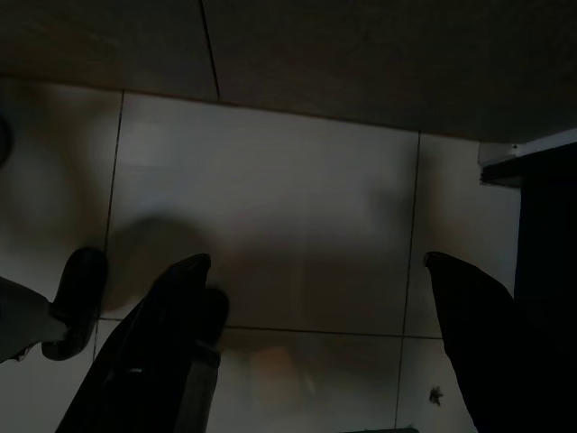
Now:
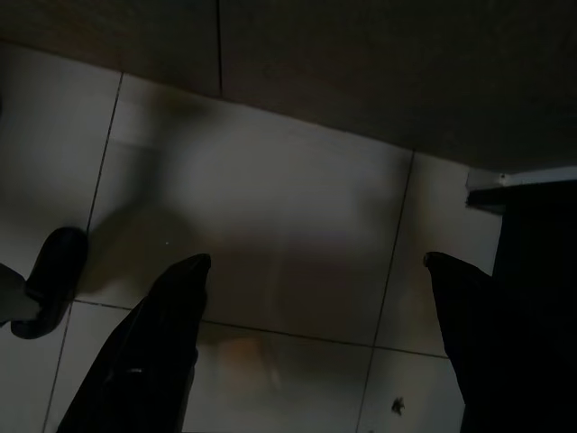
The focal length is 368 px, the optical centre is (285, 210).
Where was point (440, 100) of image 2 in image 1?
[437, 74]
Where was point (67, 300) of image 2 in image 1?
[93, 319]
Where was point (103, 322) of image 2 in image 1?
hidden
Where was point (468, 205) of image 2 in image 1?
[482, 182]
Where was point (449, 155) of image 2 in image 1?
[456, 133]
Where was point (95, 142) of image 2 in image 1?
[103, 163]
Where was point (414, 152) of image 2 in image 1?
[420, 134]
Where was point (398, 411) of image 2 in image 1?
[436, 401]
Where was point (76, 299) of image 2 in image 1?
[101, 317]
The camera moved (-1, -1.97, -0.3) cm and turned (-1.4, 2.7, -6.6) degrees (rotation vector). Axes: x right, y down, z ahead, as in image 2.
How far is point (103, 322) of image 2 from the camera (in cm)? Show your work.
Match in image 1: hidden, so can't triangulate
Depth by eye ≈ 62.0 cm
